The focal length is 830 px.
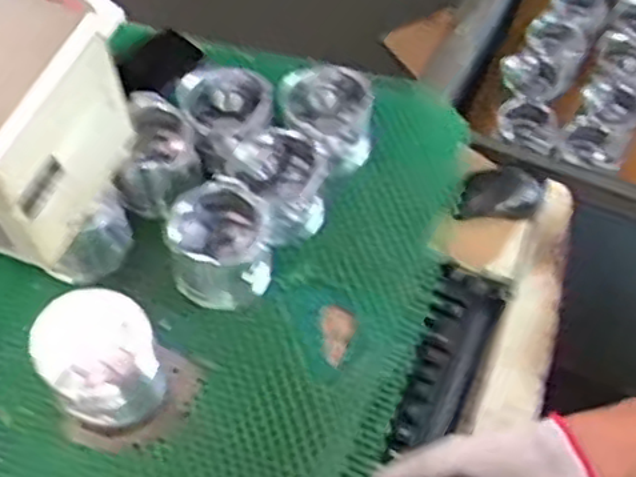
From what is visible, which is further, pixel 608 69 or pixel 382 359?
pixel 608 69

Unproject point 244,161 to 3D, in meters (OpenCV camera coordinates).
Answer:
(-0.072, -0.075, 0.821)

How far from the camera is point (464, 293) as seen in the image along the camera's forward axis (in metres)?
0.880

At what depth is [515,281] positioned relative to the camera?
0.892 meters

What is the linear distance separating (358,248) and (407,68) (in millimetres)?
1384

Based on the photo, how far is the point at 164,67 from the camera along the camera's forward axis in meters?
1.009

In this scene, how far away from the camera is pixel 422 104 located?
0.956 metres

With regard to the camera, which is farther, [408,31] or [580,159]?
[408,31]

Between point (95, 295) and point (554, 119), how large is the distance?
766mm

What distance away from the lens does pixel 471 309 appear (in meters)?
0.875

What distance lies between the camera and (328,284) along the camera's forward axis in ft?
2.642

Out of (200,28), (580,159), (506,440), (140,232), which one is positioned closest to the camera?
(506,440)

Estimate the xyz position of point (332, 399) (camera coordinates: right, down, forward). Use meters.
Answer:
(0.013, 0.145, 0.751)

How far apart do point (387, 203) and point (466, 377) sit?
0.656ft

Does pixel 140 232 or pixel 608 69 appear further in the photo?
pixel 608 69

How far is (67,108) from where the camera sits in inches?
16.07

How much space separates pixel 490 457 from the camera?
53.2cm

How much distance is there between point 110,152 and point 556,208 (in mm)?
604

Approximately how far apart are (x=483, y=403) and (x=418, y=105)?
346mm

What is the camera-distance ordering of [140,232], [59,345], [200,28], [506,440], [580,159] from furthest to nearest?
[200,28]
[580,159]
[140,232]
[59,345]
[506,440]

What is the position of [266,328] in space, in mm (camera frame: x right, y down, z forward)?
(-48, 84, 777)

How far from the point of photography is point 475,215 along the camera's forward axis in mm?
910

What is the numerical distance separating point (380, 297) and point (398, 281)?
0.106 feet
